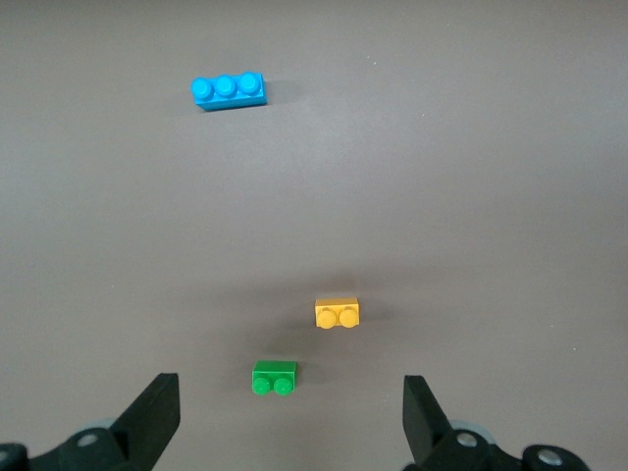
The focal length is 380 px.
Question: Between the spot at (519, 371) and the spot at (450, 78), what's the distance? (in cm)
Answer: 46.1 cm.

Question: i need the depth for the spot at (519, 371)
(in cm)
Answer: 59.7 cm.

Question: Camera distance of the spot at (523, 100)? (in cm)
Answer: 53.8 cm.

